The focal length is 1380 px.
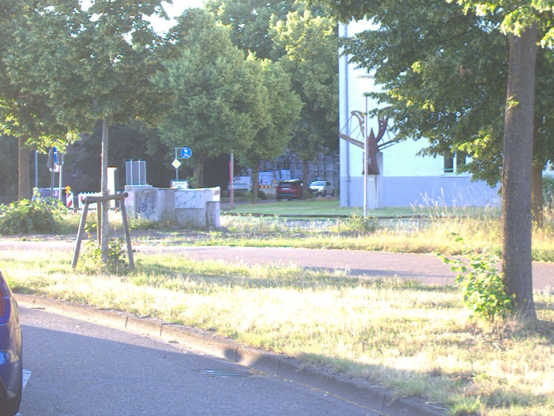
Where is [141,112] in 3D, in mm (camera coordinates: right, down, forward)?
(-2059, -1437, 20988)

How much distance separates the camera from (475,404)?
8.26 m

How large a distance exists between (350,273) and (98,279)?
3.60m

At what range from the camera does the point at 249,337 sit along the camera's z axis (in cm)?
1199

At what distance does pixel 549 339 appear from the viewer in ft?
38.0

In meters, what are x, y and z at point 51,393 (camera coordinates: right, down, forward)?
(-1.52, 1.24, 9.35)

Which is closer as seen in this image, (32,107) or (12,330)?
(12,330)

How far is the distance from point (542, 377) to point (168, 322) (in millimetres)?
5409

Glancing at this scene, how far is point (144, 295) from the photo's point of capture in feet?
52.5

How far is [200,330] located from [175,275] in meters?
6.18

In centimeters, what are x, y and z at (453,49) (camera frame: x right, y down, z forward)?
(316, -282, 2457)

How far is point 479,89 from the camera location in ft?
81.6

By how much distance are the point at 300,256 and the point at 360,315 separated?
35.7ft

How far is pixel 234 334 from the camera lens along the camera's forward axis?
12238mm

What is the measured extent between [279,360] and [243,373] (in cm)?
80

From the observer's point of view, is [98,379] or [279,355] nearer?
[98,379]

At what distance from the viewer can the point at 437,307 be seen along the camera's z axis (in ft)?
46.9

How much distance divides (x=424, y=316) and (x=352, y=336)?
1669 millimetres

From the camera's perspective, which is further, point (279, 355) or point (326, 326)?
point (326, 326)

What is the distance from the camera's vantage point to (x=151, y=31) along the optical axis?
67.7 ft

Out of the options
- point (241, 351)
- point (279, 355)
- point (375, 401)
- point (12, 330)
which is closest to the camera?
point (12, 330)

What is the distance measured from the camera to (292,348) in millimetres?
11111

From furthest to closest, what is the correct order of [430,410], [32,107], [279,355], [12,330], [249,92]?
[249,92] > [32,107] > [279,355] > [430,410] > [12,330]
